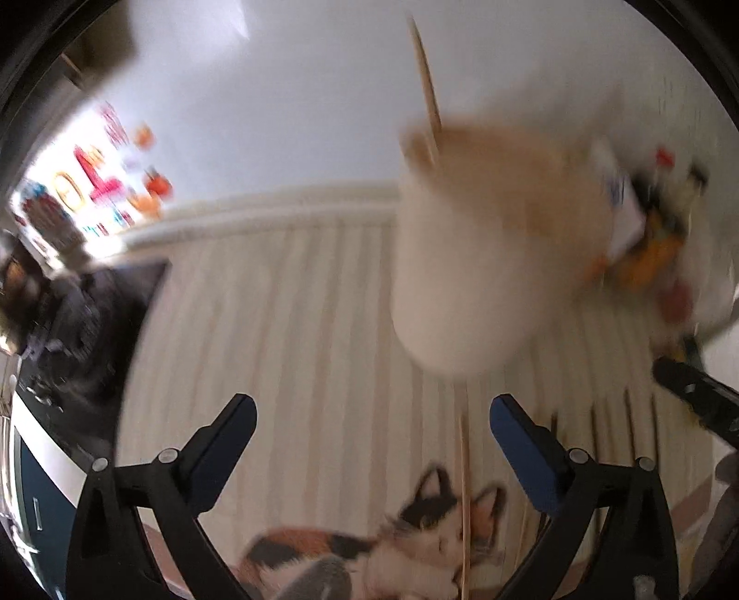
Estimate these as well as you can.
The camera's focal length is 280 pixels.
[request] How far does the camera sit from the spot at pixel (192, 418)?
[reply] 269 mm
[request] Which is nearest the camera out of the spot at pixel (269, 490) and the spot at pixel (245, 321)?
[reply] the spot at pixel (269, 490)
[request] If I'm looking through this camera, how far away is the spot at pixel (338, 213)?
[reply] 384 mm
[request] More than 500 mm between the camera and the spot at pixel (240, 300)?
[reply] no
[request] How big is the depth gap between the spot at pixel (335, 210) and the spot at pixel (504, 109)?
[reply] 155 mm
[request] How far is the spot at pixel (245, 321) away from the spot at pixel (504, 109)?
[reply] 395 mm
